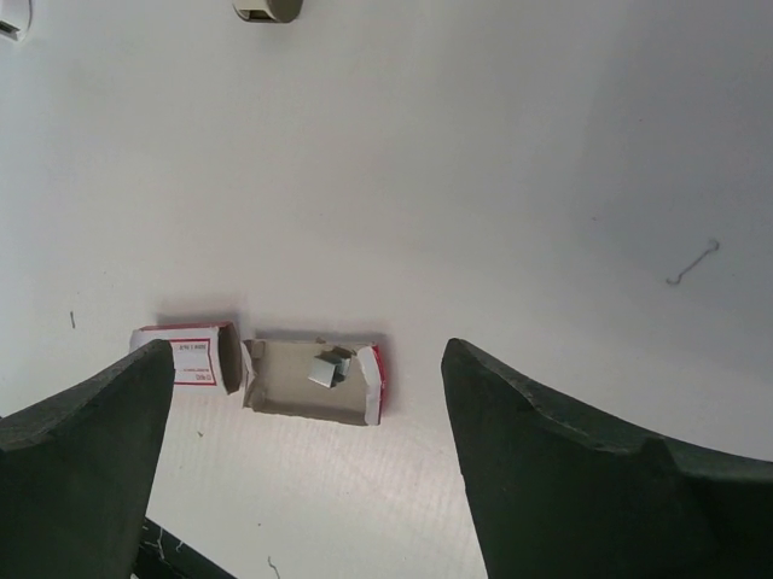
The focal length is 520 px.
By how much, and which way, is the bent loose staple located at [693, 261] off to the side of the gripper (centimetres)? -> Right 13.8 cm.
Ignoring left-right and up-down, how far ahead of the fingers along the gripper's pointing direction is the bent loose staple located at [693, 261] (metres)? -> ~0.042 m.
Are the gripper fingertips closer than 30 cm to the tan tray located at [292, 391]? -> Yes.
